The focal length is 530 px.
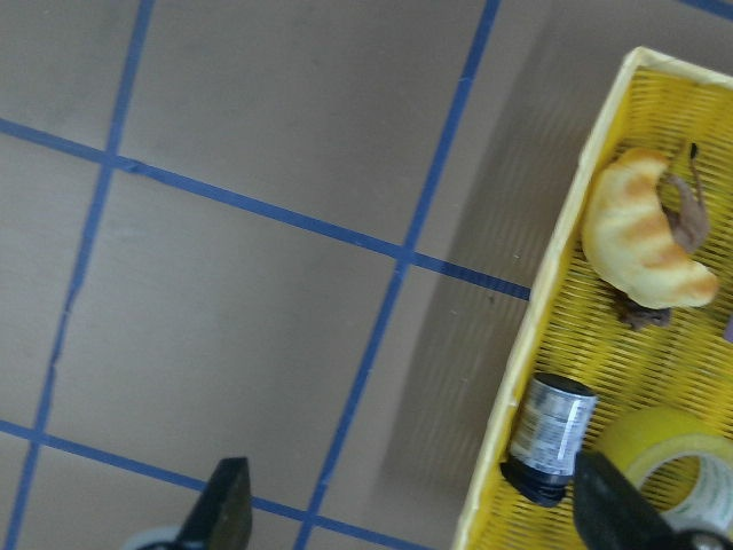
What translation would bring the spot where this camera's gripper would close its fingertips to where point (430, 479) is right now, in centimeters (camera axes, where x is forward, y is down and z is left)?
(28.9, 11.5, -4.0)

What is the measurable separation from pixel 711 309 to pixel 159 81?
1.510ft

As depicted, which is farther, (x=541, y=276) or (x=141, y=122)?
(x=141, y=122)

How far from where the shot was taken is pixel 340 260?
1.366ft

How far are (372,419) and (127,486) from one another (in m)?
0.22

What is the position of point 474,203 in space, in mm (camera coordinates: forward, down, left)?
(408, -55, -81)

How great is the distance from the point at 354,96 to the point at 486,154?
0.352 feet

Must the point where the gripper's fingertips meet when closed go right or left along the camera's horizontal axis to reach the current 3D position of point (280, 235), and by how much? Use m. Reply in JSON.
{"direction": "left", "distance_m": 0.081}

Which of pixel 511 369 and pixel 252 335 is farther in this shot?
pixel 252 335

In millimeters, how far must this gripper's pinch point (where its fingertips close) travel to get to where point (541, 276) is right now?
231

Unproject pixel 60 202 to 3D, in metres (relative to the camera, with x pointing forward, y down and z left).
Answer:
(0.408, -0.056, 0.237)

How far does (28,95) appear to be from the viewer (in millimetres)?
394

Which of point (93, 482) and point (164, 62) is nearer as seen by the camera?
point (164, 62)

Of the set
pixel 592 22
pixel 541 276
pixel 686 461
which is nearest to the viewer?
pixel 541 276

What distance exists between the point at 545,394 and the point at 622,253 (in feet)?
0.38

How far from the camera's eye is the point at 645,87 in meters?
0.39

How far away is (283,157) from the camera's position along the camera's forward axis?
40.2cm

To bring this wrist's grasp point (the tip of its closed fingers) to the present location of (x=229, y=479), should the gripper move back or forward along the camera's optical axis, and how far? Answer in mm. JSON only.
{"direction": "back", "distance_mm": 28}

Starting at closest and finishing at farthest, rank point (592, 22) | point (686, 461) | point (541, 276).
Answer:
point (541, 276) → point (592, 22) → point (686, 461)

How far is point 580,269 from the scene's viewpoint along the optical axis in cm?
41.3

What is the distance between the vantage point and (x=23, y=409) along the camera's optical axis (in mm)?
438

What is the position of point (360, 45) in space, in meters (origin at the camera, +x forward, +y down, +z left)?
(0.388, -0.167, 0.006)

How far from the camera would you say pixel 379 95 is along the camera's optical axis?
1.293ft

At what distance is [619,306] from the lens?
0.41 metres

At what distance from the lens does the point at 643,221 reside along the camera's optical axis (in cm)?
34.6

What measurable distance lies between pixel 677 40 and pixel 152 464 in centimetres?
52.8

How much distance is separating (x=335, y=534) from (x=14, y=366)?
11.84 inches
